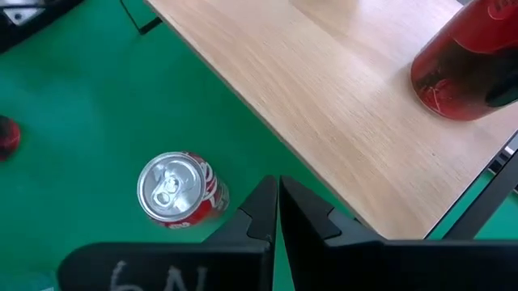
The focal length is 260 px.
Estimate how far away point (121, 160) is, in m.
0.337
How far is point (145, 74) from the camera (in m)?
0.371
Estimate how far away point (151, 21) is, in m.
0.396
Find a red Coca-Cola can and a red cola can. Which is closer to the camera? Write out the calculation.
Red Coca-Cola can: pixel (182, 192), depth ≈ 20.4 cm
Red cola can: pixel (464, 65), depth ≈ 15.2 cm
Compare the depths: 15.2 < 20.4
Answer: red cola can
